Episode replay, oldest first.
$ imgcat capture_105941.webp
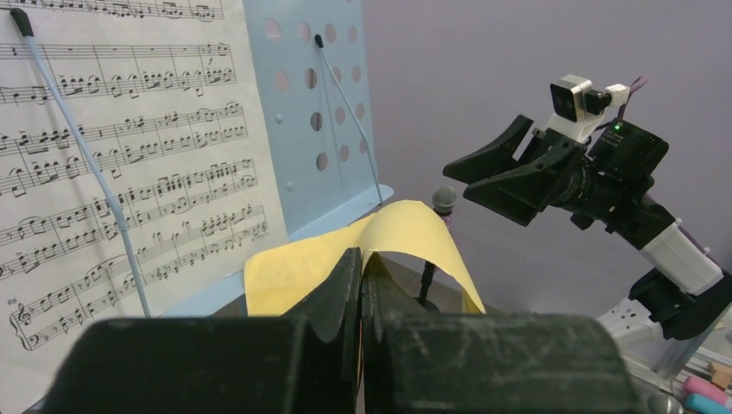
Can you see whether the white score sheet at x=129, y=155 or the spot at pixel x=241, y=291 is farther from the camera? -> The spot at pixel x=241, y=291.
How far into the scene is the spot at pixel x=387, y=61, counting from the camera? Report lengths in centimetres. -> 92 cm.
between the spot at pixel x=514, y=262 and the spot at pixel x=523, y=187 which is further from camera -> The spot at pixel x=514, y=262.
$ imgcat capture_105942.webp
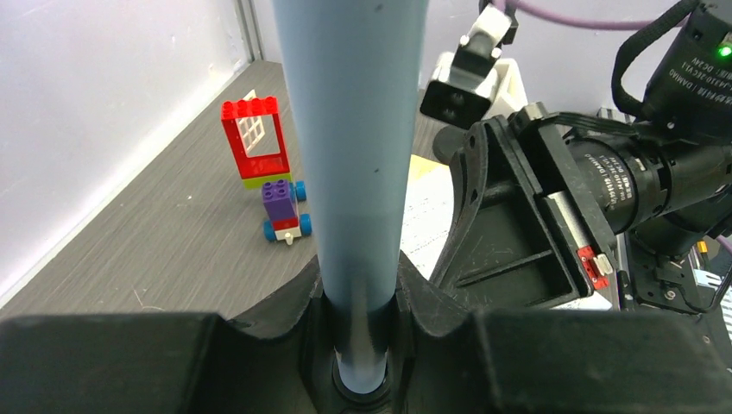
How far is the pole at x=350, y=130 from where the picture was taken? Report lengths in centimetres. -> 6 cm.
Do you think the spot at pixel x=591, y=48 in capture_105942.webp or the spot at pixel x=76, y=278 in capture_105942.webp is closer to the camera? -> The spot at pixel x=76, y=278 in capture_105942.webp.
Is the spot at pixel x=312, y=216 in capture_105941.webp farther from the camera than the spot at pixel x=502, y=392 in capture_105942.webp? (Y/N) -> Y.
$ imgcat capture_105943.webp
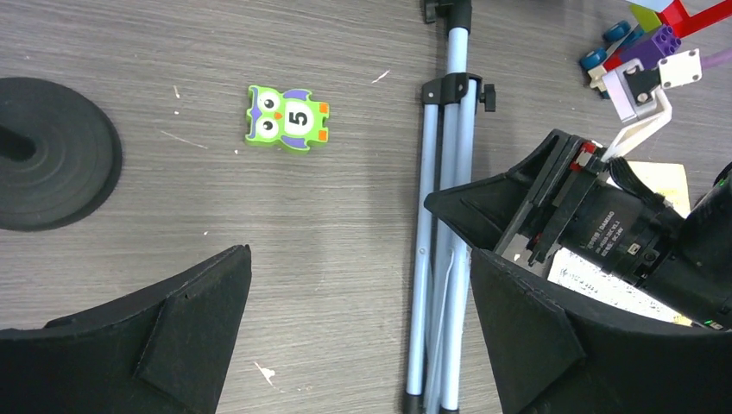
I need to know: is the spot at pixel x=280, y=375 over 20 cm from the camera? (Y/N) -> Y.
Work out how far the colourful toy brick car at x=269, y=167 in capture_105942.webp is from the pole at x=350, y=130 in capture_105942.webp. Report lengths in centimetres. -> 45 cm.
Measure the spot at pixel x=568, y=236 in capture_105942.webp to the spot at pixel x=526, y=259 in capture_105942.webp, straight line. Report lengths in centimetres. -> 2 cm.
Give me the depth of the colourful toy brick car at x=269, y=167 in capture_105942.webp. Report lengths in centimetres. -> 49 cm.
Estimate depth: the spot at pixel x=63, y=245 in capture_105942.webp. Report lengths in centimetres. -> 50 cm.
